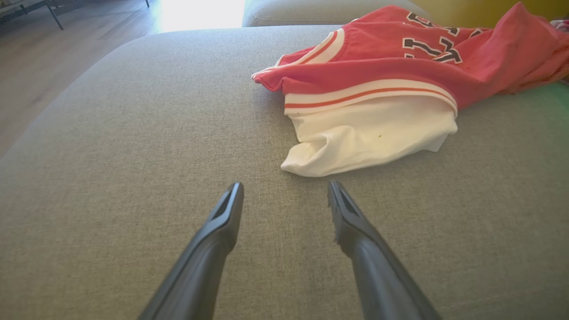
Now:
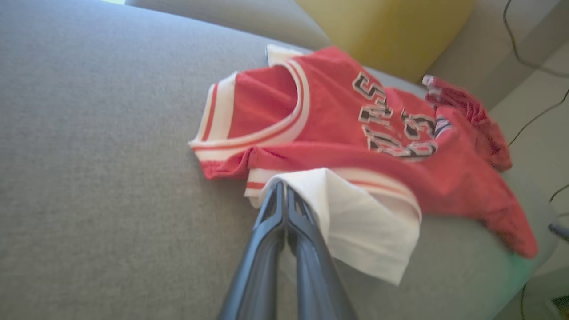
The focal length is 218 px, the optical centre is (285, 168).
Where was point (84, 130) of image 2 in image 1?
[255, 98]
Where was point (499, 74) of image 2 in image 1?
out of view
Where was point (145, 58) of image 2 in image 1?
[277, 55]
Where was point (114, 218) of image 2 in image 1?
[280, 141]
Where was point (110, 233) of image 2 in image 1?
[280, 149]
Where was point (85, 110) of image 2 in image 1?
[252, 88]
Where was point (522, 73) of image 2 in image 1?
out of view
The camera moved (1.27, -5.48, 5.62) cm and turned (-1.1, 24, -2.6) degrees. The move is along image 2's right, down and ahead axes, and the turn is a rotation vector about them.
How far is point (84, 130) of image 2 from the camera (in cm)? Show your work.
Same point in image 1: (255, 98)
Lens distortion: too large to triangulate
Estimated depth ≈ 13.1 cm
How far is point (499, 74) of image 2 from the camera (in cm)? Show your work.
Same point in image 1: out of view, so can't triangulate
Estimated depth ≈ 63.2 cm
